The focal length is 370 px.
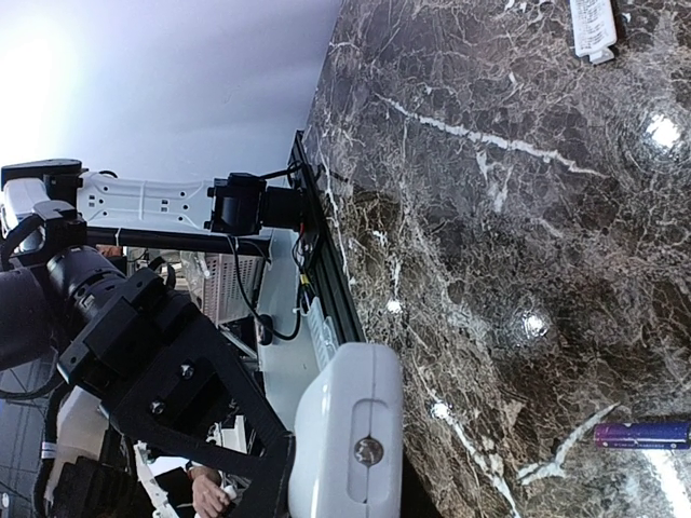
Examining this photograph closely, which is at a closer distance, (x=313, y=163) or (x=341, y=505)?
(x=341, y=505)

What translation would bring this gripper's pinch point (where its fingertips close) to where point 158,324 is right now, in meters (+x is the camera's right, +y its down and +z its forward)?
(-0.077, -0.024, 0.053)

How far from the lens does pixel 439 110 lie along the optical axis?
252mm

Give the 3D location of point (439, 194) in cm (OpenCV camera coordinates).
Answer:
(7.4, -4.6, 25.1)

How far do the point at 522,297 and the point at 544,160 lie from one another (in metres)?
0.071

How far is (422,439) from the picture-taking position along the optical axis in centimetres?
24.2

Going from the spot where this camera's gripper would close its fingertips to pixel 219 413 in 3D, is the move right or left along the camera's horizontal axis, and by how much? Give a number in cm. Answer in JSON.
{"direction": "left", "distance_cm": 5.7}

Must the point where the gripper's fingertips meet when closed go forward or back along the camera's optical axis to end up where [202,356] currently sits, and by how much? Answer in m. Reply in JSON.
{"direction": "forward", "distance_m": 0.062}

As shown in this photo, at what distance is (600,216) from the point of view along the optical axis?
0.432 ft

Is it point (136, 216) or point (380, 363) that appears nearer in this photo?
point (380, 363)

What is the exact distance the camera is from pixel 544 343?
0.514ft

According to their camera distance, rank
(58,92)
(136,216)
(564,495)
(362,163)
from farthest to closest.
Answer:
1. (58,92)
2. (136,216)
3. (362,163)
4. (564,495)

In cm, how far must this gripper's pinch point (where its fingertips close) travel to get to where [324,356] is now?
35.7

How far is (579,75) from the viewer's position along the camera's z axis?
0.137 meters

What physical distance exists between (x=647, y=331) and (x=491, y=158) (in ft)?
0.435

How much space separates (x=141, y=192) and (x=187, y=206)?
0.067m

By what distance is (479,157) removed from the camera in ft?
0.692

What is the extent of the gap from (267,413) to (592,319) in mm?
147

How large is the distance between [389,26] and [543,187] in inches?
10.95

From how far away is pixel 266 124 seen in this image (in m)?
0.662

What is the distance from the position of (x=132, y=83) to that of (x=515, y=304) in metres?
0.675

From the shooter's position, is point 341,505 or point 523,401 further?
point 523,401

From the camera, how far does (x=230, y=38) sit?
531 millimetres

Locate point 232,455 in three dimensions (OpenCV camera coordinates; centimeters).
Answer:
(-4.4, 8.3, 13.8)

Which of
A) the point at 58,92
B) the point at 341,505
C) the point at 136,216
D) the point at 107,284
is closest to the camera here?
the point at 341,505

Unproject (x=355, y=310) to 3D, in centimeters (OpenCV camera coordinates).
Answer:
(2.1, 5.1, 37.4)

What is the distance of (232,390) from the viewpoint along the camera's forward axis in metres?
0.152
